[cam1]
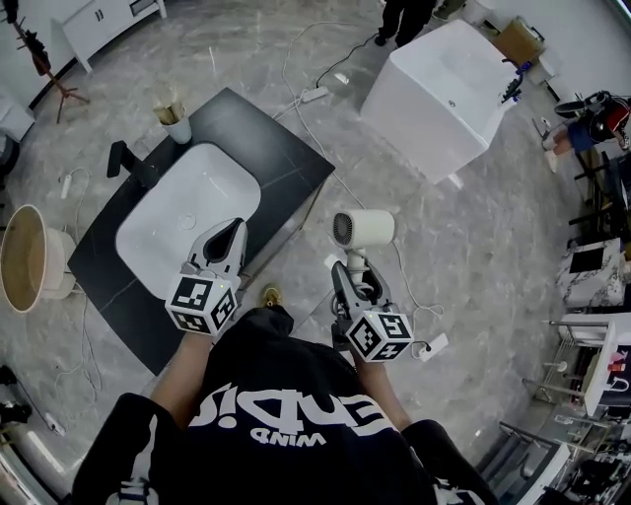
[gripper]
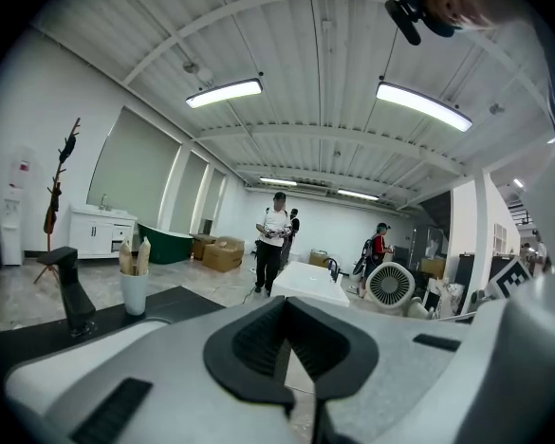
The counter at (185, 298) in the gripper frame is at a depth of 0.44 meters.
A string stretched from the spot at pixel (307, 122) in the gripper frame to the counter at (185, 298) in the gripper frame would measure 2.64 meters.
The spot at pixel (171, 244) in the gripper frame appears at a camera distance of 2.32 meters.
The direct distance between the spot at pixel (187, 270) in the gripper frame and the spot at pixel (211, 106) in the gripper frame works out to 2.92 meters.
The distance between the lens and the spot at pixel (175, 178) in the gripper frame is 2.74 meters.
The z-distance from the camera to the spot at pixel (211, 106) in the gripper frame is 1.98 meters.
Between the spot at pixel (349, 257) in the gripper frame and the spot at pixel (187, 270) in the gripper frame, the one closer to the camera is the spot at pixel (187, 270) in the gripper frame.
